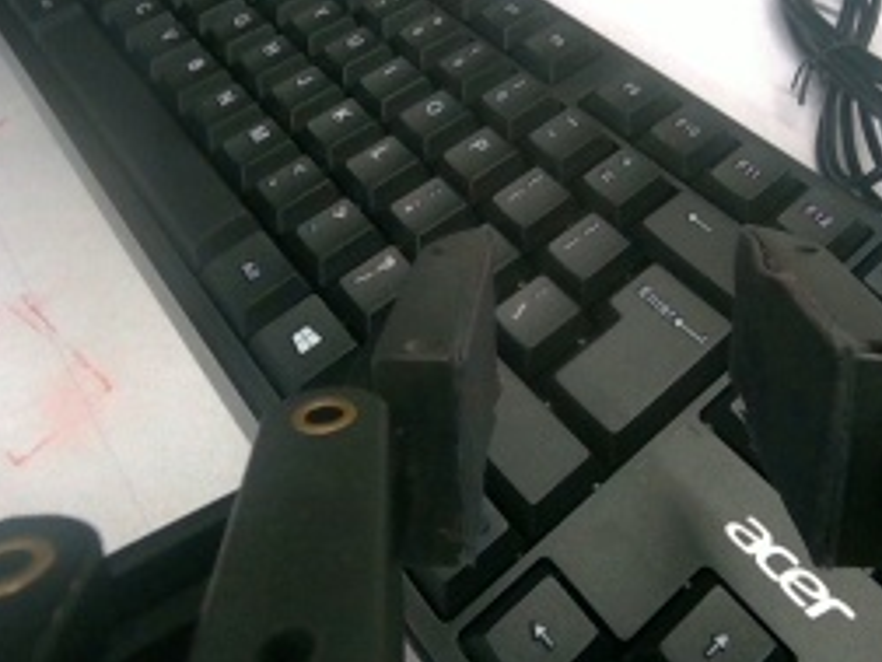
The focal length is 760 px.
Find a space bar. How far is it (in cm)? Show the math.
Pixel: (208, 222)
Opposite edges: (114, 155), (168, 116)
Size in the image = sqrt((168 - 114)**2 + (155 - 116)**2) = 67 px
True size ~ 1.6 cm
Distance from the camera = focal length * true size / size in the image = 760 * 1.6 / 67 = 18.1 cm
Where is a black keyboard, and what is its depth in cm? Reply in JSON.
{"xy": [323, 99], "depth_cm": 19.8}
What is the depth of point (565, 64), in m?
0.201
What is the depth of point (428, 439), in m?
0.074
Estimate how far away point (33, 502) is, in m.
0.154
